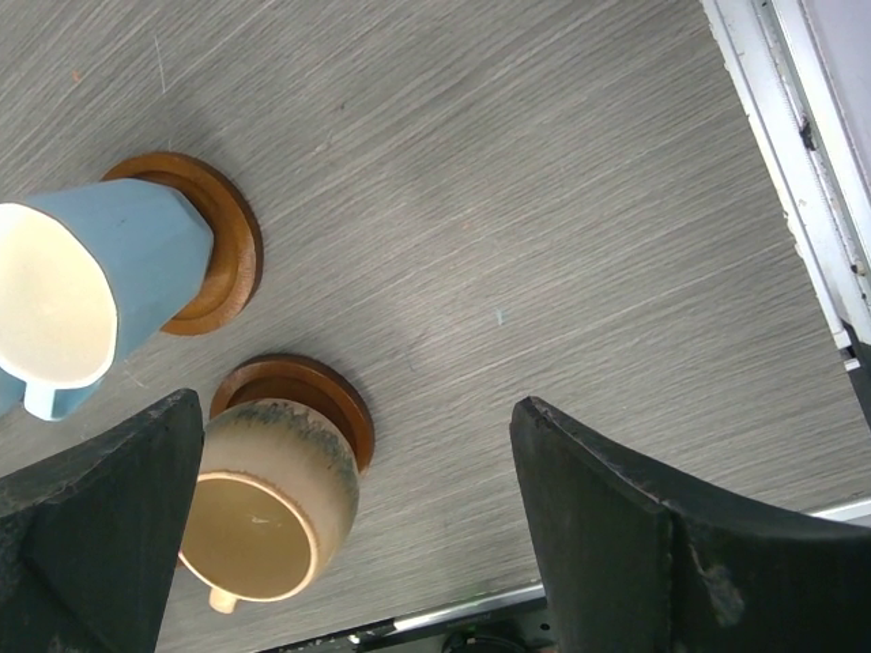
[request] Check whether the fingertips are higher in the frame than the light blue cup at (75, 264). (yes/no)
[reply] No.
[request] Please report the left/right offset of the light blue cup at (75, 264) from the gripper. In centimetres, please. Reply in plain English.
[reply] Measured sideways from the fingers, the position of the light blue cup at (75, 264) is 11.3 cm to the left.
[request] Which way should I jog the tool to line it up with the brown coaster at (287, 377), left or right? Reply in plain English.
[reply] From the hand's current position, the brown coaster at (287, 377) is to the left.
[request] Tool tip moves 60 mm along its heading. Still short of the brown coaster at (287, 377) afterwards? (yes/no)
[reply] Yes
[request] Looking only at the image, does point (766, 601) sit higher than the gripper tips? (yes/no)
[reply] No.
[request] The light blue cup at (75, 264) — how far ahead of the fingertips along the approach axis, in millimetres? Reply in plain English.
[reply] Depth-wise, along the approach, the light blue cup at (75, 264) lies in front of the fingers by 89 mm.
